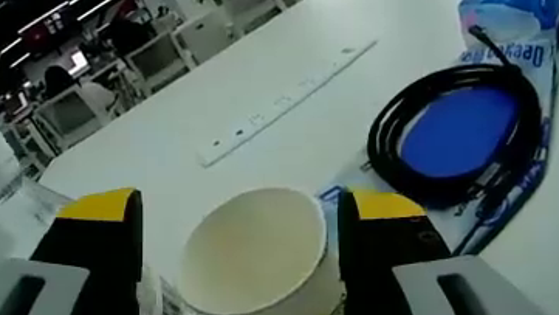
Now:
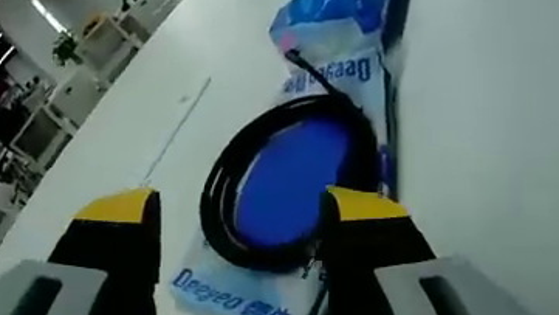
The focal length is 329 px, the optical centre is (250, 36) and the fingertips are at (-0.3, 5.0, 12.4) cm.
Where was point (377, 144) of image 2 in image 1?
[541, 117]
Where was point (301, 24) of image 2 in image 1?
[490, 4]
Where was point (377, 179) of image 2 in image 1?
[537, 145]
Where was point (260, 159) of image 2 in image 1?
[430, 109]
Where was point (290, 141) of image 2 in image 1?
[460, 101]
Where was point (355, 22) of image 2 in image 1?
[535, 17]
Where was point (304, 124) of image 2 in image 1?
[475, 89]
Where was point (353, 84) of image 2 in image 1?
[527, 66]
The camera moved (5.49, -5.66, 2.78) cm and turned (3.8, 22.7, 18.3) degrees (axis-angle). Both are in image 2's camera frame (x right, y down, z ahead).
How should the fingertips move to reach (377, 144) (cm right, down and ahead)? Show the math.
In image 1: (541, 117)
Lens distortion: too large to triangulate
Estimated depth ~ 19.6 cm
Right of the camera ~ 8.3 cm
Down from the camera ~ 7.1 cm
From the fingertips = (right, down, depth) - fingertips = (8.3, 7.1, 19.6) - (-0.3, 5.0, 12.4) = (8.6, 2.1, 7.2) cm
If I closed now, would that point be between the fingertips? no
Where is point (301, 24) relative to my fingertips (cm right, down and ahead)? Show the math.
In image 1: (490, 4)
Lens distortion: too large to triangulate
Estimated depth ~ 31.0 cm
Right of the camera = (x - centre x) * depth / focal length = (301 - 250) * 31.0 / 329 = 4.8 cm
Down from the camera = (y - centre y) * depth / focal length = (24 - 36) * 31.0 / 329 = -1.1 cm
From the fingertips = (right, down, depth) - fingertips = (4.8, -1.1, 31.0) - (-0.3, 5.0, 12.4) = (5.1, -6.1, 18.6) cm
If I closed now, would that point be between the fingertips? no
